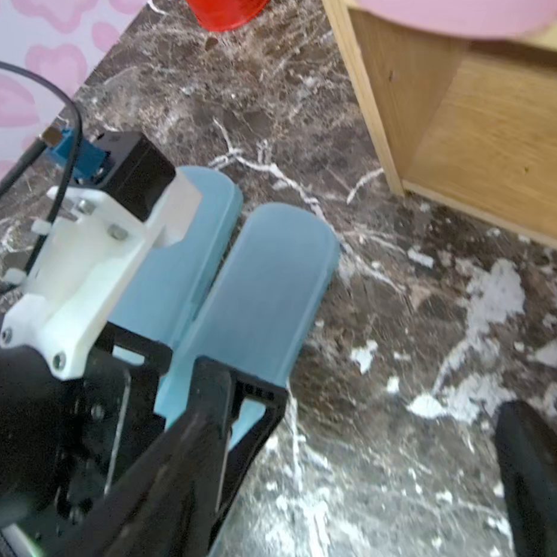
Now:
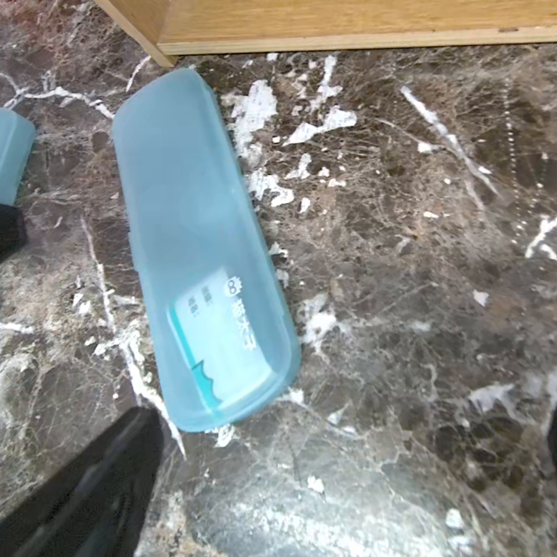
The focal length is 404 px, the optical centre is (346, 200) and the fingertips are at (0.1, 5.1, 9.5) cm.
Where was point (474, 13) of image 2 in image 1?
out of view
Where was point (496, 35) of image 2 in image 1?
out of view
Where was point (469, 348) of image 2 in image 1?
out of view
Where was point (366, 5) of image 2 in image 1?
out of view
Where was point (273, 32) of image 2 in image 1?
[551, 230]
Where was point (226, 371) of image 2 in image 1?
out of view
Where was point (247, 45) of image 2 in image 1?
[508, 224]
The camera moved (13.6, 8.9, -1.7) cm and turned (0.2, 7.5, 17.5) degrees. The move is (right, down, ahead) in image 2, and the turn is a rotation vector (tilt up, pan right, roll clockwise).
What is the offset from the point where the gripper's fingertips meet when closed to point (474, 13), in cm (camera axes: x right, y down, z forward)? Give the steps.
Same point in image 1: out of view, so can't triangulate
Depth by eye ≈ 23.2 cm
Right of the camera ≈ 7.3 cm
Down from the camera ≈ -10.0 cm
Offset = (right, down, depth) - fingertips = (7.3, -10.0, 23.2) - (0.1, 5.1, 9.5) = (7.2, -15.1, 13.7) cm
Between the fingers? no
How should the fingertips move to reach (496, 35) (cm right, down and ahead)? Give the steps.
Same point in image 1: out of view, so can't triangulate
Depth by eye ≈ 22.9 cm
Right of the camera ≈ 8.5 cm
Down from the camera ≈ -8.7 cm
Offset = (right, down, depth) - fingertips = (8.5, -8.7, 22.9) - (0.1, 5.1, 9.5) = (8.4, -13.8, 13.4) cm
Between the fingers? no
